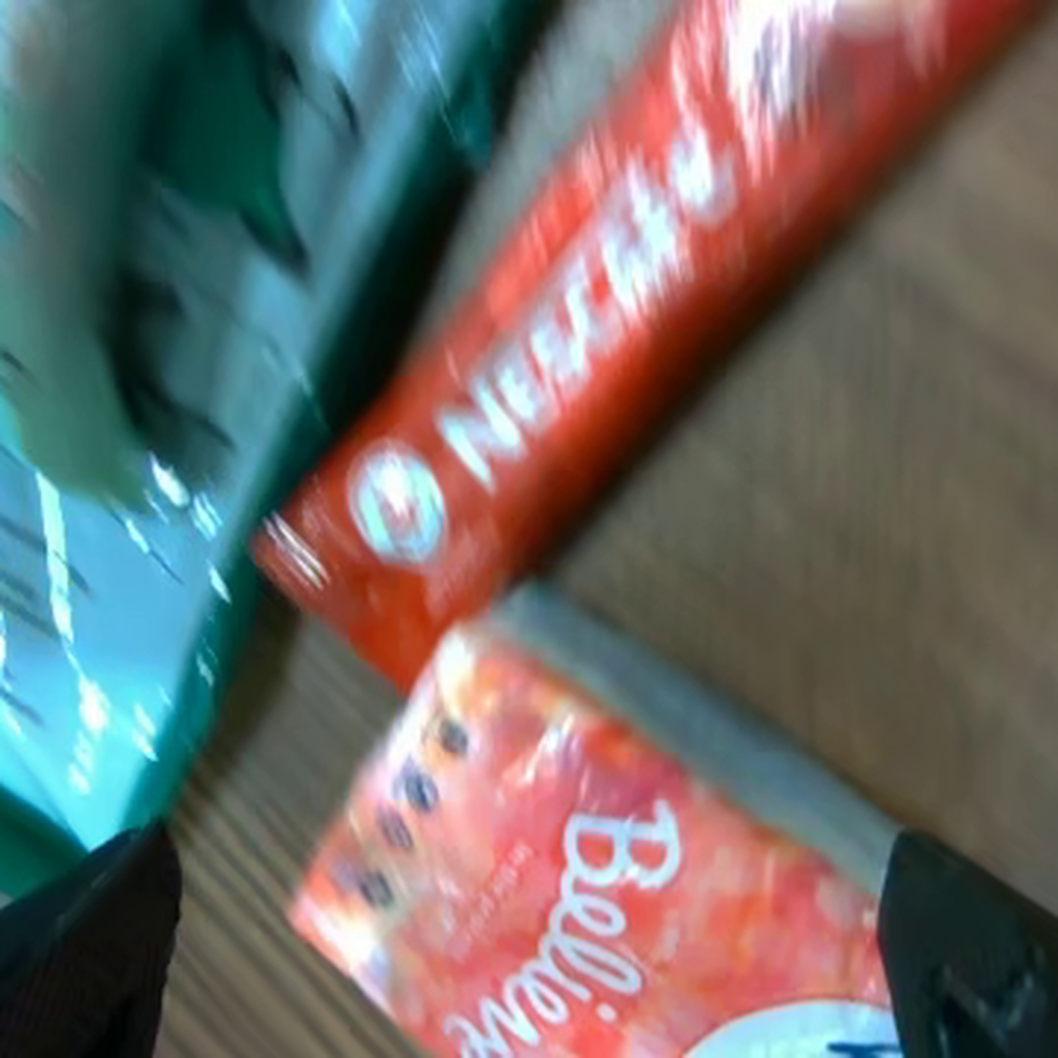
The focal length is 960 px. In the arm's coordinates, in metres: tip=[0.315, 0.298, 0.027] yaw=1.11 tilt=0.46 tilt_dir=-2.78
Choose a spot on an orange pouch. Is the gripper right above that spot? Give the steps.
Orange pouch: pixel (789, 89)
Spot straight below the gripper: (560, 832)
Error right in the picture ~ 0.021 m
Error up in the picture ~ 0.080 m
Picture right, in the arm's axes = (cos(yaw), sin(yaw)) = (cos(1.11), sin(1.11)) = (0.445, 0.896)
Picture up, in the arm's axes = (-sin(yaw), cos(yaw)) = (-0.896, 0.445)
Move = error right * picture right + error up * picture up = 0.021 * (0.445, 0.896) + 0.080 * (-0.896, 0.445) = (-0.062, 0.054) m
New position = tip + move = (0.315, 0.298) + (-0.062, 0.054) = (0.253, 0.352) m
Distance to move = sqrt((-0.062)**2 + 0.054**2) = 0.082 m
Lined up (within 0.02 m)? 0.082 >= 0.02, so no
